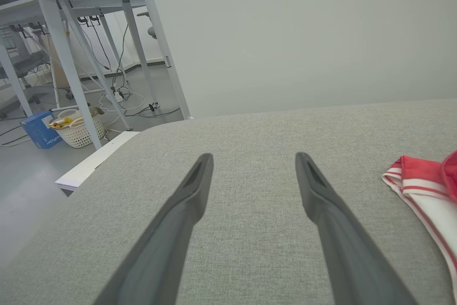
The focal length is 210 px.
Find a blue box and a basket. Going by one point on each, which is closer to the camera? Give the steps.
Blue box: at (44, 136), depth ≈ 129.0 cm
Basket: at (74, 132), depth ≈ 116.4 cm
Depths: 116.4 < 129.0
Closer: basket
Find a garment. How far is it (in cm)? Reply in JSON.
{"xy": [454, 225], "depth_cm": 16.8}
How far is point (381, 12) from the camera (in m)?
0.493
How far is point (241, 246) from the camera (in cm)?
19.8
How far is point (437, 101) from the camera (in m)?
0.386
